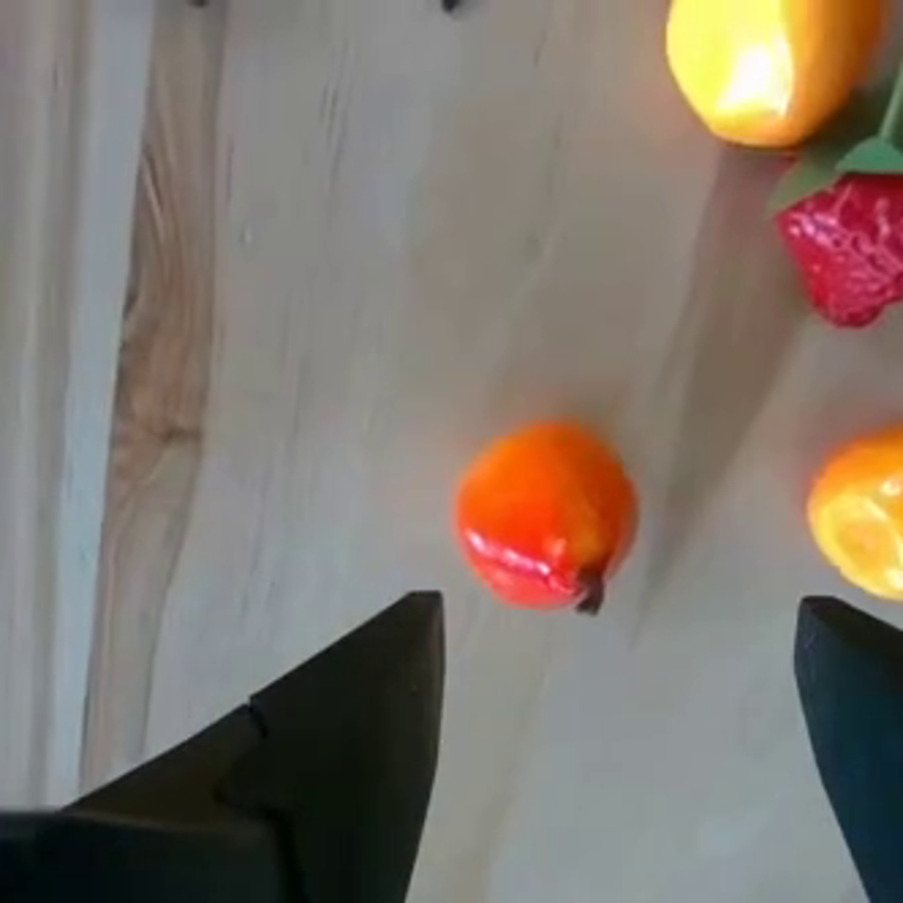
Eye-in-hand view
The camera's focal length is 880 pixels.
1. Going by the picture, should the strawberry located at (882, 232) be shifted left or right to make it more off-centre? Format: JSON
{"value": "right"}
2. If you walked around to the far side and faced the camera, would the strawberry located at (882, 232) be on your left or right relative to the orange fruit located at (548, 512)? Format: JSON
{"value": "left"}
